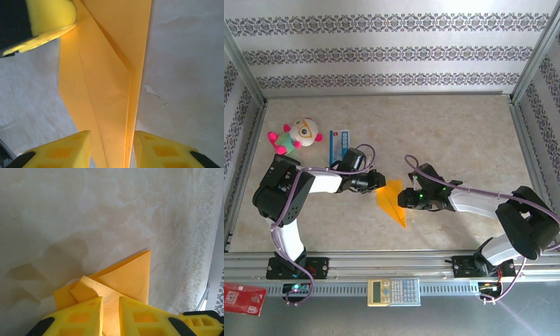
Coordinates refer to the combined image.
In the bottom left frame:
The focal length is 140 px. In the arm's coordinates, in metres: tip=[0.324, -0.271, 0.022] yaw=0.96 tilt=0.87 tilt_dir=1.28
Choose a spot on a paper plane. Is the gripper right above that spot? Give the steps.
Paper plane: at (120, 277)
Where the gripper would land: (105, 300)
Error right in the image ~ 0.019 m
Error up in the image ~ 0.012 m
Image right, in the arm's axes = (cos(yaw), sin(yaw)) = (cos(0.96), sin(0.96)) = (0.574, 0.819)
Image up, in the arm's axes = (-sin(yaw), cos(yaw)) = (-0.819, 0.574)
Move = error right * image right + error up * image up = 0.019 * (0.574, 0.819) + 0.012 * (-0.819, 0.574) = (0.001, 0.022) m
Target = tip + move = (0.324, -0.271) + (0.001, 0.022) = (0.325, -0.249) m
Distance to move = sqrt(0.001**2 + 0.022**2) = 0.022 m
Lined up (within 0.02 m)? 0.022 >= 0.02, so no
